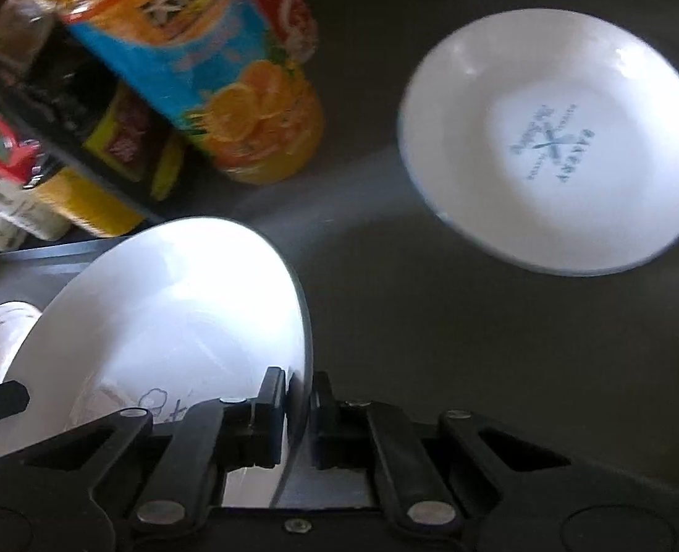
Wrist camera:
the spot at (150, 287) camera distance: 0.205m
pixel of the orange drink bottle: (222, 65)
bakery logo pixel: (558, 141)
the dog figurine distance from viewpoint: Dog figurine not found
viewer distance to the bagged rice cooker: Can't see any bagged rice cooker
